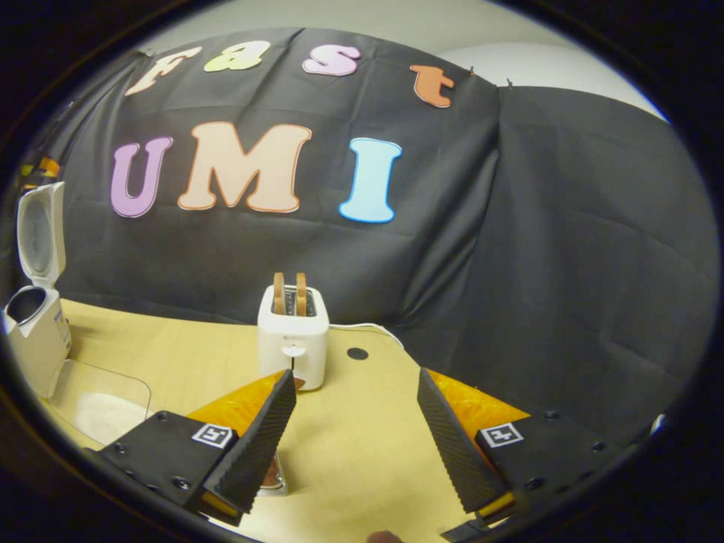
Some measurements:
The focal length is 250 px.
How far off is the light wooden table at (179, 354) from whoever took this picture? Relative to the camera, the light wooden table at (179, 354) sits at a depth of 401 millimetres.
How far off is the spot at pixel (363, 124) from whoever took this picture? Relative to the camera, the spot at pixel (363, 124) sits at a depth of 657 millimetres.
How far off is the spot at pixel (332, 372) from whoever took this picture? Relative to the camera, the spot at pixel (332, 372) sits at a depth of 484 millimetres.
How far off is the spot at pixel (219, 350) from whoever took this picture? Relative to the camera, the spot at pixel (219, 350) sits at a depth of 468 millimetres.
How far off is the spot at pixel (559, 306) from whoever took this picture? Relative to the camera, the spot at pixel (559, 306) sits at a depth of 492 millimetres.
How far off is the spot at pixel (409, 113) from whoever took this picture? Relative to the camera, the spot at pixel (409, 113) sits at a depth of 686 millimetres.
